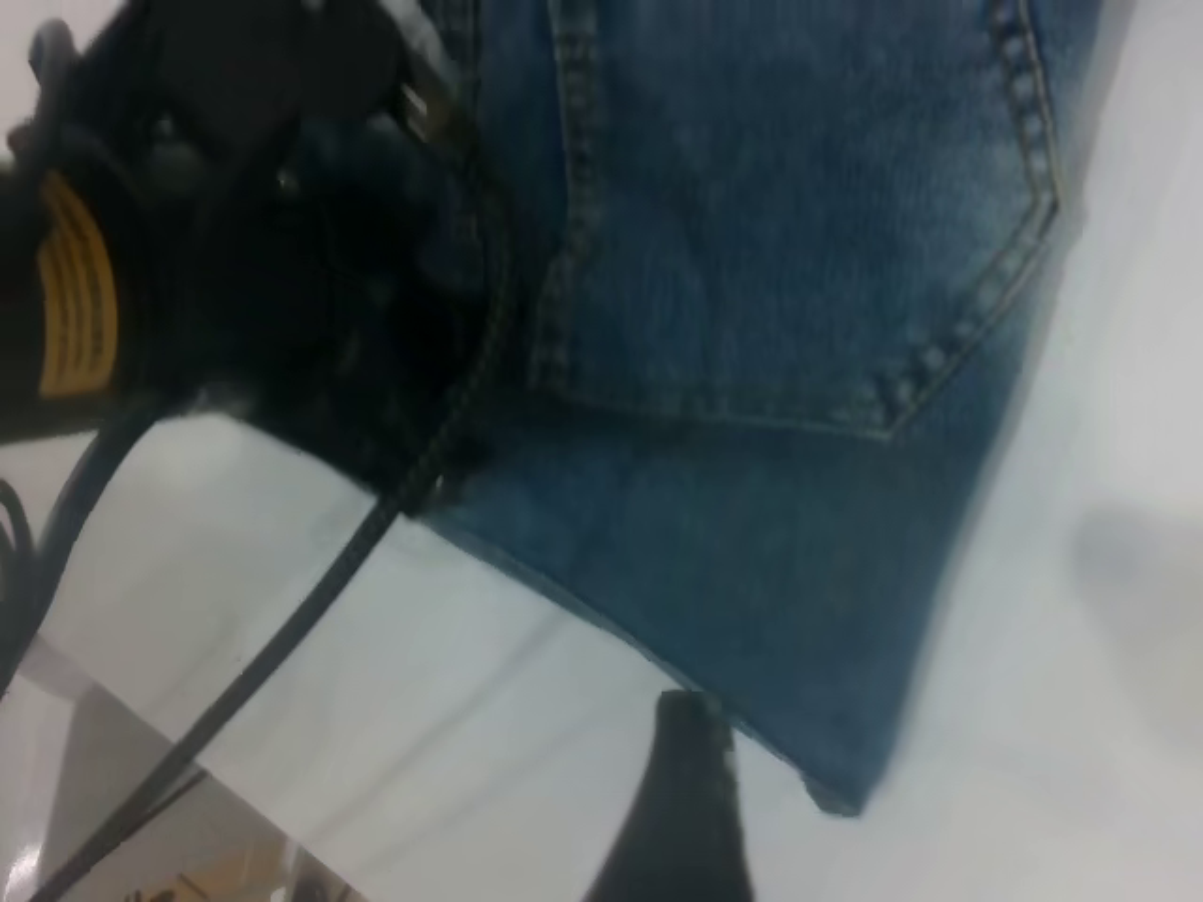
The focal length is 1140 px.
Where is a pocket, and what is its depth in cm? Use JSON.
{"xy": [816, 186], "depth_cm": 30.7}
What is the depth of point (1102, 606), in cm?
28.9
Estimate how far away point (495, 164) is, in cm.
35.2
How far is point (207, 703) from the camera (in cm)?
46.1
